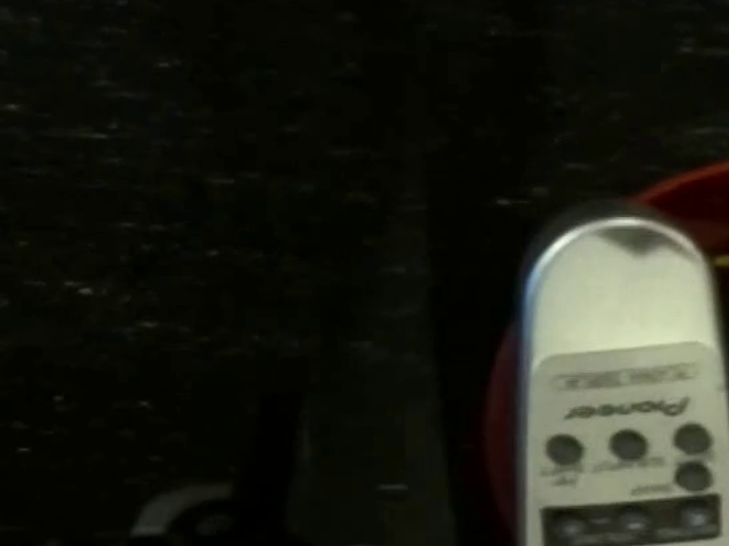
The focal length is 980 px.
> Give me the depth of the grey remote seen at [627, 404].
(A) 4 cm
(B) 9 cm
(C) 18 cm
(D) 2 cm
C
> What's the depth of the point at [83, 37] in this frame?
(A) 24 cm
(B) 94 cm
(C) 48 cm
(D) 185 cm
A
> Where along the depth axis is the point at [137, 501], counting from the camera?
(A) 100 cm
(B) 65 cm
(C) 28 cm
(D) 42 cm
C
